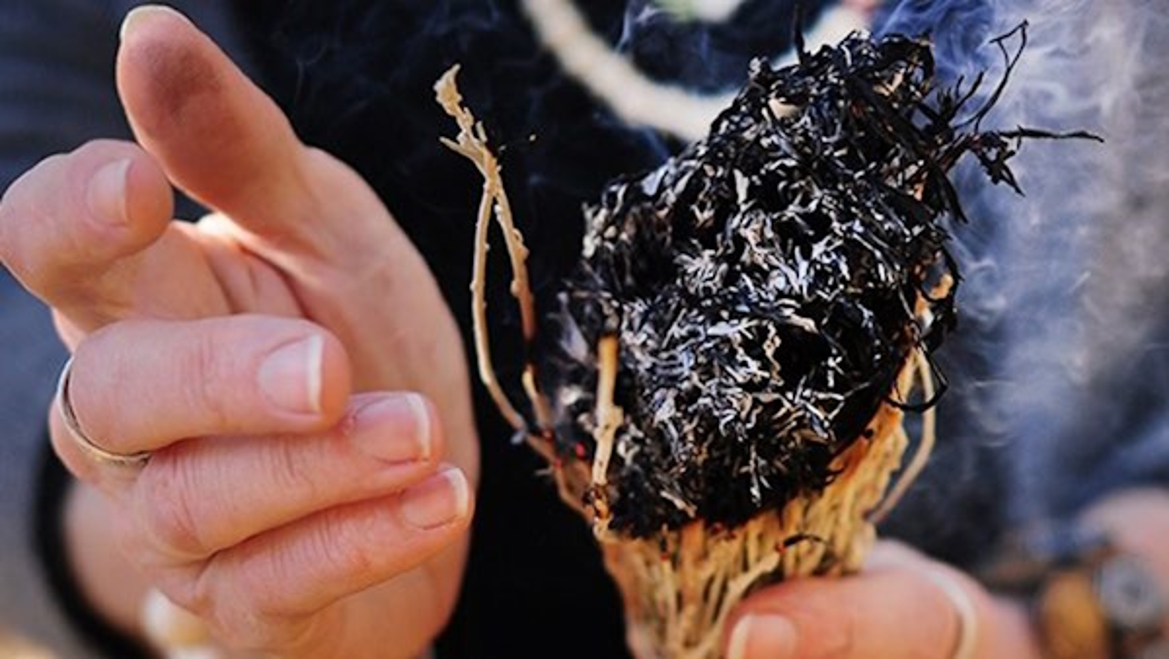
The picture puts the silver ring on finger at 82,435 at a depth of 334mm.
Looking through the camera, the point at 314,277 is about 379mm away.
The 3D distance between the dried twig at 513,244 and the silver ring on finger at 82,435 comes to 78mm.
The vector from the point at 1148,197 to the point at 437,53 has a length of 129mm.
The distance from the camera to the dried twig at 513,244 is 346mm.
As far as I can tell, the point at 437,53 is 369mm from the camera.
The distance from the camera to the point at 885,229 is 312mm.
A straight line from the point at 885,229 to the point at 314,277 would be 118mm long.
